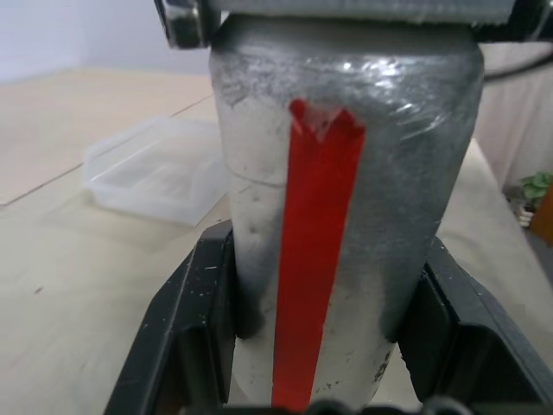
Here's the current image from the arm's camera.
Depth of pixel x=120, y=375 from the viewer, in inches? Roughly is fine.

2

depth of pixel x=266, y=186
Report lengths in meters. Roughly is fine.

0.06

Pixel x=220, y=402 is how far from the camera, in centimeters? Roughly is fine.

7

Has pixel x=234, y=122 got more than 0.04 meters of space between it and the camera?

Yes.

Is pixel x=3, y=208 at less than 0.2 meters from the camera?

No.

